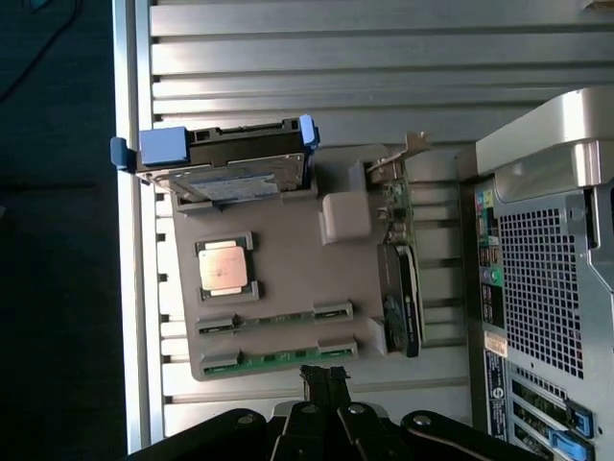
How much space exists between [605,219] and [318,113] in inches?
10.18

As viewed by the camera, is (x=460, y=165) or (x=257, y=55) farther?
(x=257, y=55)

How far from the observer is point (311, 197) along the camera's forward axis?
355mm

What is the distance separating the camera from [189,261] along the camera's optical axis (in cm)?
36.7

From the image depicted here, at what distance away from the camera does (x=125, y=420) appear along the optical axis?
1185mm

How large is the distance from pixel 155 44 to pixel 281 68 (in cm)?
13.0

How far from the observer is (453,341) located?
38.0cm

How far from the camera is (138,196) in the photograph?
0.379 metres

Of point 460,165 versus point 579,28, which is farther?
point 579,28

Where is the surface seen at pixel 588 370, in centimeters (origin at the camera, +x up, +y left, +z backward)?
(-8.3, -17.4, -23.1)

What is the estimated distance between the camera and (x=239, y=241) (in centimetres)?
35.6

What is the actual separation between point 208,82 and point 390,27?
0.645ft

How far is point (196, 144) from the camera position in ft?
0.726

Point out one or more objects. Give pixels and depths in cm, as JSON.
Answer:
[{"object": "grey holder", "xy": [288, 259], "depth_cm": 36.8}, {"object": "ram", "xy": [278, 355], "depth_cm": 35.7}]

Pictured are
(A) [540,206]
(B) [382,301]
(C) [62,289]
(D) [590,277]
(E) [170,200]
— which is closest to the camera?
(D) [590,277]

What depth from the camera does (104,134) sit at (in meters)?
1.230

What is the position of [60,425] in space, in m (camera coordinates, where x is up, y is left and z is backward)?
(-0.606, 0.779, -1.186)

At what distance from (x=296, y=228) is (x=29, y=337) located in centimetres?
125.2
